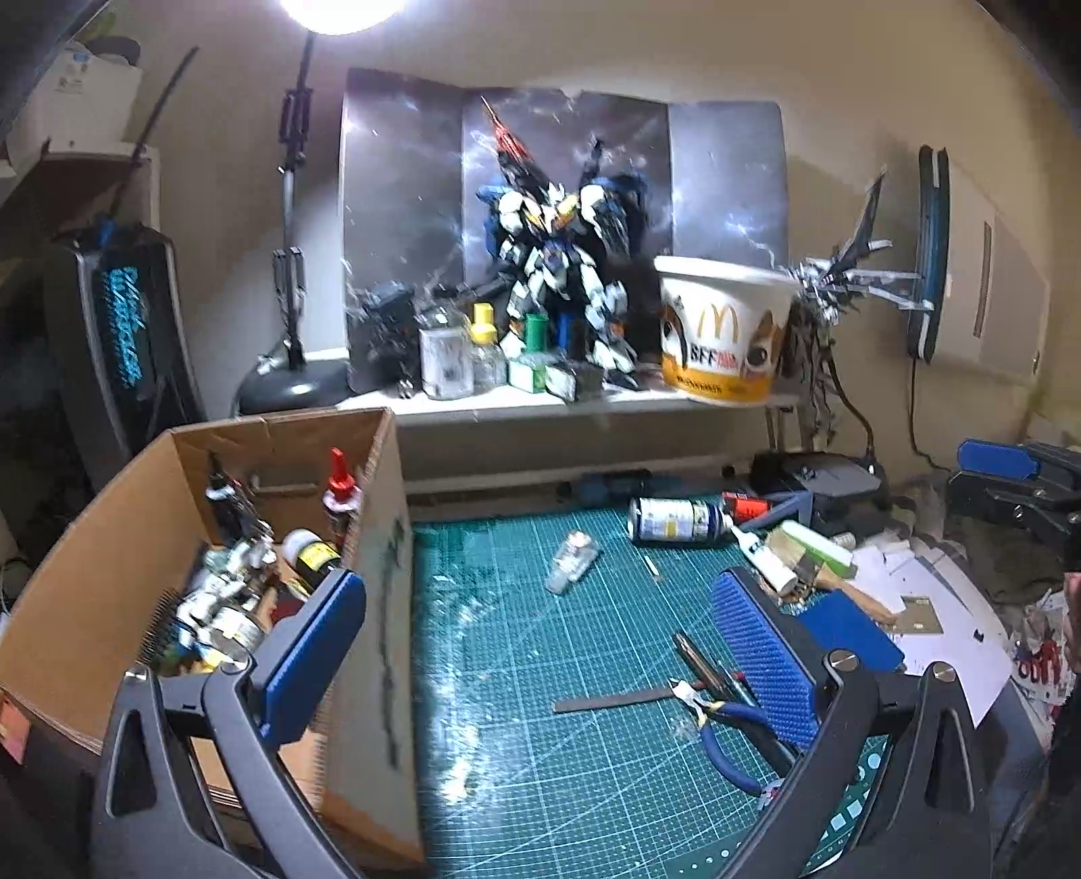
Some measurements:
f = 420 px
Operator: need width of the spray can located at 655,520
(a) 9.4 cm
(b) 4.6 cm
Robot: (b) 4.6 cm
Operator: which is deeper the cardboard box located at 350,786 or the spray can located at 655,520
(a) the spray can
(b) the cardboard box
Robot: (a) the spray can
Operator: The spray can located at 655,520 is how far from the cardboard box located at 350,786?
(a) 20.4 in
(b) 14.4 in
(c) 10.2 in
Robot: (b) 14.4 in
